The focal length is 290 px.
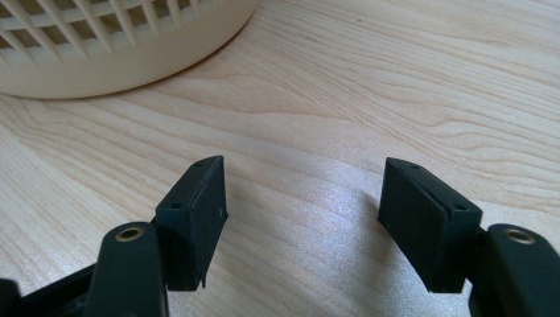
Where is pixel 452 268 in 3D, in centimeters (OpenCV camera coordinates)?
(4.1, 2.6, 6.8)

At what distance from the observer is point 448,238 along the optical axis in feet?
0.214

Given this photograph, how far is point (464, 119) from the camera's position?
0.132 m

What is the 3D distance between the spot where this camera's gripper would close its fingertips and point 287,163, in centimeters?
1.1

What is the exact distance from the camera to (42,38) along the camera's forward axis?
101mm

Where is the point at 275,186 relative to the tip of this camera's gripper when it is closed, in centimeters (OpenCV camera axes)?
(-1.0, 0.3, 0.2)

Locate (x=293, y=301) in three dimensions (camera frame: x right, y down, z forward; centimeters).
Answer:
(0.5, 4.7, 9.4)

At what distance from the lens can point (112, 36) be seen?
11.0cm

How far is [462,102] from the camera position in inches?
5.42

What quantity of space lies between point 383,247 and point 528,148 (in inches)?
3.29

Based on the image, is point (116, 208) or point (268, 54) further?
point (268, 54)

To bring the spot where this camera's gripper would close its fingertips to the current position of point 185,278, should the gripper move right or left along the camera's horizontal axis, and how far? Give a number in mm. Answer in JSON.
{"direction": "left", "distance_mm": 32}

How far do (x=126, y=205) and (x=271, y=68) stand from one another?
0.093m

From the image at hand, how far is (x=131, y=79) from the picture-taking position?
129 millimetres

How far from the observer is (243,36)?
0.159 m

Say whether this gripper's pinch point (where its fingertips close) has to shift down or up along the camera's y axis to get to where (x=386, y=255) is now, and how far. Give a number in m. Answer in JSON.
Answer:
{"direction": "down", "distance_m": 0.026}

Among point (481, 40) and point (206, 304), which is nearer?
point (206, 304)

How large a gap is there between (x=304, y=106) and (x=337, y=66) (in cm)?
3.3

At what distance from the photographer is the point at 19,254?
10.0cm

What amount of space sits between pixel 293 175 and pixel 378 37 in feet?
0.328

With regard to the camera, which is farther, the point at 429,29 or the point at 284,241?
the point at 429,29

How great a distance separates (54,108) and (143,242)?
11.2 cm

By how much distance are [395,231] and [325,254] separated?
2.6cm

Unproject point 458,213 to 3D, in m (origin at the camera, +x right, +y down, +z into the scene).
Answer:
(0.040, 0.012, 0.063)

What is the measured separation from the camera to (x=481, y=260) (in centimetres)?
6.3
